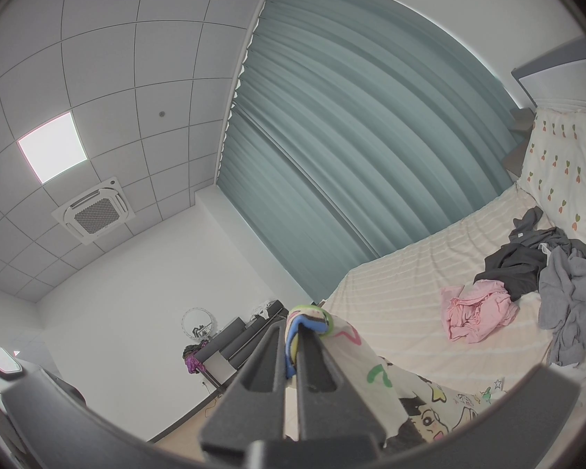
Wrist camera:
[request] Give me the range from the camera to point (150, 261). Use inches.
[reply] 99.1 inches or so.
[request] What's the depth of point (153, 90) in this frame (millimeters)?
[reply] Point (153, 90) sits about 1118 millimeters away.
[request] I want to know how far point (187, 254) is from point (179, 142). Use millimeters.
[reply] Approximately 1828 millimeters.
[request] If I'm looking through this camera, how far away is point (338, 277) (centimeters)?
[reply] I'd estimate 229.8 centimeters.
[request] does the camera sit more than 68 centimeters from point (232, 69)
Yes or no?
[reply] yes
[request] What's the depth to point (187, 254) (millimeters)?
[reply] It's 2819 millimeters away.
